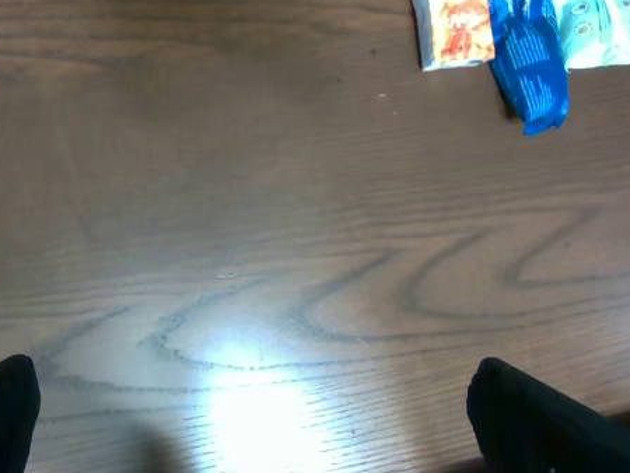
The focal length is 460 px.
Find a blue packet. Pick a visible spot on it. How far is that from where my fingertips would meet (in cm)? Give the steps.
Where the fingertips would meet: at (245, 383), depth ~ 9.5 cm
Blue packet: at (529, 65), depth ~ 36.8 cm
Ahead = object depth - fingertip depth = 36.8 - 9.5 = 27.3 cm
Right of the fingertips ~ 22.9 cm
Down from the fingertips ~ -16.2 cm
Total distance = sqrt(ahead**2 + right**2 + down**2) = sqrt(27.3**2 + 22.9**2 + (-16.2)**2) = 39.1 cm
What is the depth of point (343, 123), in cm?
37.2
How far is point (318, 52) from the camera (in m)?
0.366
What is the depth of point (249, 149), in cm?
36.0
